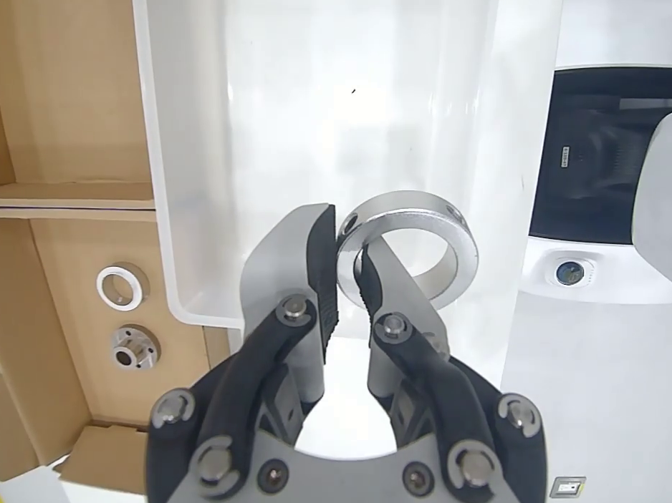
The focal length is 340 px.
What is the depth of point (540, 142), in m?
0.275
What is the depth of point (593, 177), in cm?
65.2
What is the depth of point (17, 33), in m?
0.284
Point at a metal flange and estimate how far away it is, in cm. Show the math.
Position in the image: (132, 348)
Edge pixels: (111, 348), (159, 348)
Apparent span = 159 - 111 = 48 px
Real span ≈ 4.8 cm
Depth = focal length * real span / apparent span = 340 * 4.8 / 48 = 34.0 cm
